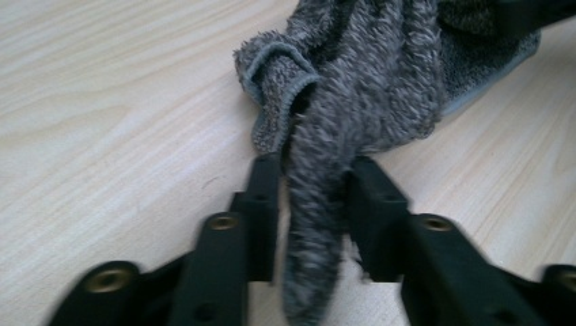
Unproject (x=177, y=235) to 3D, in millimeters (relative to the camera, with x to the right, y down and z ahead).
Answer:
(-47, 31, 124)

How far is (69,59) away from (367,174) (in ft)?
0.552

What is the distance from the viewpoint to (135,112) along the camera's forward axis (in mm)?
148

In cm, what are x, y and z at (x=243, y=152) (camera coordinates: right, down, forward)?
(-2.2, -0.5, 14.6)

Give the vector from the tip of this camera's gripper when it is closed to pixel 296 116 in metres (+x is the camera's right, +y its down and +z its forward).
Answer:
(-0.006, -0.027, 0.007)

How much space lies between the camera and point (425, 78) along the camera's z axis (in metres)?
0.116

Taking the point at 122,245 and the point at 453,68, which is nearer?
the point at 122,245

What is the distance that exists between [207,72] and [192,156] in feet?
0.174

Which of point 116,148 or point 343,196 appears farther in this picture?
point 116,148

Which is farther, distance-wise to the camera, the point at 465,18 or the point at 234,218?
the point at 465,18

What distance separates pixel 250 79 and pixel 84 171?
0.280ft

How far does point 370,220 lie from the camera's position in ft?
0.256

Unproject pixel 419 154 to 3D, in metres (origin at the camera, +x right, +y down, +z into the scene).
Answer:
(0.070, -0.005, 0.158)

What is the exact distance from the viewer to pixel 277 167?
0.317 ft

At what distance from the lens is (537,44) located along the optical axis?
189 millimetres

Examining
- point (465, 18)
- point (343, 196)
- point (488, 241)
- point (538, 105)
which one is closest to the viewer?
point (343, 196)

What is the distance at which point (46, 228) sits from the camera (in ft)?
0.391

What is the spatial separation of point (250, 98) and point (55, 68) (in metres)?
0.104

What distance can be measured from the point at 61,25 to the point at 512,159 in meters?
0.267

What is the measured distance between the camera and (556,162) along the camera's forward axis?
167mm

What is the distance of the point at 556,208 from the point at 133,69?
0.777 feet

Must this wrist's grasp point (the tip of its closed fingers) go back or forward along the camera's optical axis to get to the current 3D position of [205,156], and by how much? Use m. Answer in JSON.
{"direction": "forward", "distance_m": 0.029}

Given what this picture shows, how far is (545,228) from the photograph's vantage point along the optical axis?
0.483 feet

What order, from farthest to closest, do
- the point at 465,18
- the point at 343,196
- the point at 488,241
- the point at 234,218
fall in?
the point at 465,18 > the point at 488,241 > the point at 343,196 > the point at 234,218

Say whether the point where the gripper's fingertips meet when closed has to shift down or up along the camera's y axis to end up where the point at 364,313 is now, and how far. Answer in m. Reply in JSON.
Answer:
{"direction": "down", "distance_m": 0.054}

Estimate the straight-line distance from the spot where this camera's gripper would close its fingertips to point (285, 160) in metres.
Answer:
0.016

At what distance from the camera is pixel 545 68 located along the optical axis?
0.204m
